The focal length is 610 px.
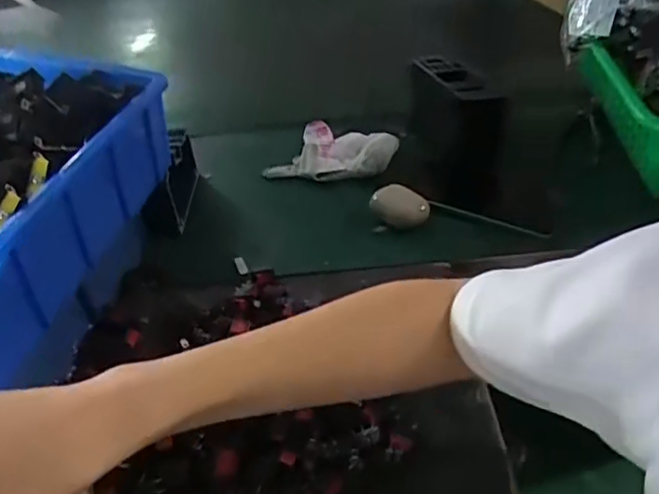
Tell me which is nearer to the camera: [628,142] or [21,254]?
[21,254]

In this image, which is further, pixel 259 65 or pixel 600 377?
pixel 259 65

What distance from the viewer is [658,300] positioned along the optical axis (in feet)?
0.812

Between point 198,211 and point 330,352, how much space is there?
0.340 m

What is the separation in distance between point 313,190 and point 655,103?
34.5 cm

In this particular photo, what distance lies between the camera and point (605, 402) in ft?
1.016

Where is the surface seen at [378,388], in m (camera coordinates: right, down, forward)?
(0.028, 0.082, 0.353)

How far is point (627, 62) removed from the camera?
2.070 feet

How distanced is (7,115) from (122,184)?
88mm

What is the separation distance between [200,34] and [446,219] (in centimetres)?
104.1

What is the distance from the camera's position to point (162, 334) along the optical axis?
0.489 meters

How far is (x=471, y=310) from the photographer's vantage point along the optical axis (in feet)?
1.122

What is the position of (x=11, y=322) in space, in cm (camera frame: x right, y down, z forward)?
(-18.2, 4.4, 34.9)

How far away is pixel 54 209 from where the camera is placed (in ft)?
1.212

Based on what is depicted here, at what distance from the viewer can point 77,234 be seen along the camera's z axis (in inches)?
15.65

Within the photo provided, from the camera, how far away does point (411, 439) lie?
0.396 m

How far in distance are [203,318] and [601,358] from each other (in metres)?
0.314

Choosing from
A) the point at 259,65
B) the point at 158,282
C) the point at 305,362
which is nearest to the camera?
the point at 305,362

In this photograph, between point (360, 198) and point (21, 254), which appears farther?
point (360, 198)

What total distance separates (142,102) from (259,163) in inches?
9.93

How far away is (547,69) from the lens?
83.0cm

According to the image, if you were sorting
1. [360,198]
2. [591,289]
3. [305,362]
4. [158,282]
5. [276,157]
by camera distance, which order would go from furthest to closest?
[276,157], [360,198], [158,282], [305,362], [591,289]

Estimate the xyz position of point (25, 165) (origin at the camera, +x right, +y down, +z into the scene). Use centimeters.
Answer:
(-18.1, -4.9, 36.3)
